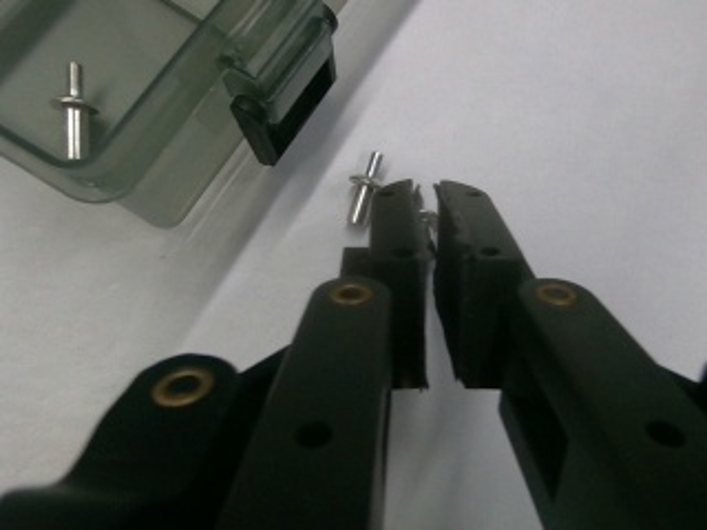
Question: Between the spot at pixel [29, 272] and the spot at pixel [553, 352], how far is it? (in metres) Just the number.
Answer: 0.106

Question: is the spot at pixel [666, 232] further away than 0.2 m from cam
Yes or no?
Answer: no

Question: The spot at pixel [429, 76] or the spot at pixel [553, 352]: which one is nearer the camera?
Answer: spot at pixel [553, 352]

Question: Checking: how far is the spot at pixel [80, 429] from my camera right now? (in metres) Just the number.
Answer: 0.102

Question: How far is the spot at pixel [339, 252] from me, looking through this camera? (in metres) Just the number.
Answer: 0.111

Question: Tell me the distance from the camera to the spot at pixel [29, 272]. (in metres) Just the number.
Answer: 0.108

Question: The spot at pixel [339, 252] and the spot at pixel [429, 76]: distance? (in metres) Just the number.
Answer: 0.052

